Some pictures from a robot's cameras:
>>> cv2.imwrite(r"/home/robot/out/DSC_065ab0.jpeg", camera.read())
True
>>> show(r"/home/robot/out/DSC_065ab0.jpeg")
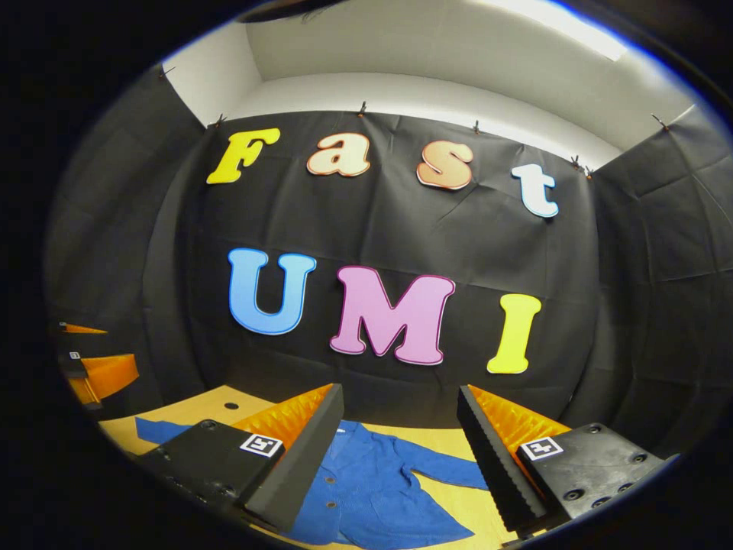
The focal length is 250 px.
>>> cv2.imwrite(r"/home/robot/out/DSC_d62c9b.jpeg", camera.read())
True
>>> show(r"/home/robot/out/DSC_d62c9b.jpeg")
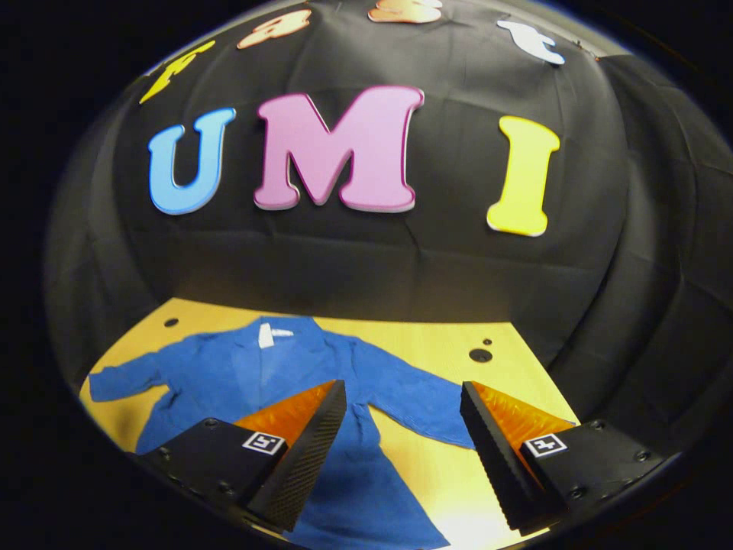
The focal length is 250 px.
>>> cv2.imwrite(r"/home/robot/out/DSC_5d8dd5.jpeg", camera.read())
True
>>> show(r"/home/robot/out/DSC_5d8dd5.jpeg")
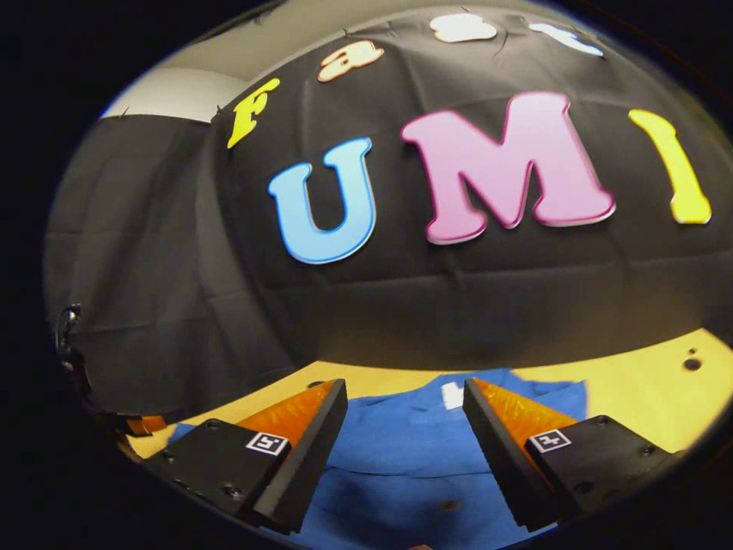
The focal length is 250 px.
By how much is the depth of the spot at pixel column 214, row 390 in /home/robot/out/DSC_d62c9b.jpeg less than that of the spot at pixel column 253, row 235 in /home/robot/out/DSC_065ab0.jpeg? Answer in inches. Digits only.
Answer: 16.7
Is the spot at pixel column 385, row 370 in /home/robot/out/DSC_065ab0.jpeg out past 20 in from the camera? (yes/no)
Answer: yes
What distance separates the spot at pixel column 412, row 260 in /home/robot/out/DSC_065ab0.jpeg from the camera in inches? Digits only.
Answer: 27.3
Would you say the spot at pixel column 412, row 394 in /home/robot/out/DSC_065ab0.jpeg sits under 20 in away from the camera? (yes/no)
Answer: no
